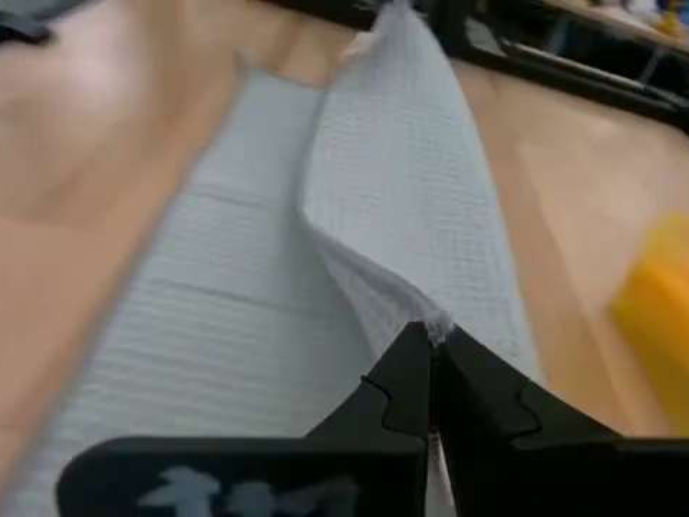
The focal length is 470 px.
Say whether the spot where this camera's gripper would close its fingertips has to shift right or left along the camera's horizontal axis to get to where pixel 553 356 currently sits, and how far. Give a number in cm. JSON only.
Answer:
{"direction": "right", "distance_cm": 9.5}

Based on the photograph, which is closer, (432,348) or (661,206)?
(432,348)

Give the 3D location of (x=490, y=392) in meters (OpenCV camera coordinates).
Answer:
(0.022, 0.020, 0.068)

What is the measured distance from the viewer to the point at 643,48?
1.916 meters

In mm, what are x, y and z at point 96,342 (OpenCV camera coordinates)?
(-99, 34, 196)

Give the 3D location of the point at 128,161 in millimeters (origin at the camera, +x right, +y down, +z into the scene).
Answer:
(-126, -57, 285)

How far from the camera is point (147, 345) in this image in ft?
0.654

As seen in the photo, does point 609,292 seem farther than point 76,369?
Yes

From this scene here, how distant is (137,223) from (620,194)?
405mm

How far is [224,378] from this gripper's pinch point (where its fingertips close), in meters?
0.116

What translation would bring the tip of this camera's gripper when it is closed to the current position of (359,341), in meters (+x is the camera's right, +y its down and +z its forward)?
(-0.012, 0.021, 0.117)

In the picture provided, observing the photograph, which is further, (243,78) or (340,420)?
(243,78)

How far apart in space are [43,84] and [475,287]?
31.2 cm

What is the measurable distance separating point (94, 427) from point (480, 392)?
0.155m

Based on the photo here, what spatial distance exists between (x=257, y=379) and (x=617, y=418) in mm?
179

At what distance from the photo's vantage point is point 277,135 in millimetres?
345

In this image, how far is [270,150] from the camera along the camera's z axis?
330mm

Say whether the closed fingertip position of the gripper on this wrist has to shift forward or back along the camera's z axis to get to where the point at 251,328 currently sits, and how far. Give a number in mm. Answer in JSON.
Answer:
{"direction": "forward", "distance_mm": 109}

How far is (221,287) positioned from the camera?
23.0cm

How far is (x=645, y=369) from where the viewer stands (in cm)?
24.9

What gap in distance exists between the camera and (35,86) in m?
0.320

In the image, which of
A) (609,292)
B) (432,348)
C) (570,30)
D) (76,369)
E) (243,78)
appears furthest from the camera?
(570,30)

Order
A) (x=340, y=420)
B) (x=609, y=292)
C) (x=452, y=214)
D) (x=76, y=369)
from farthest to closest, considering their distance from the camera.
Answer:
(x=609, y=292) → (x=452, y=214) → (x=76, y=369) → (x=340, y=420)

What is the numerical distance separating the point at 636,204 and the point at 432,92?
0.247m

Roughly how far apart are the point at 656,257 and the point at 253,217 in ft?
0.768

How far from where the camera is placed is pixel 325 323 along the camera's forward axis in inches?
8.99

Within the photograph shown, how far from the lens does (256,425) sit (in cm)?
18.4
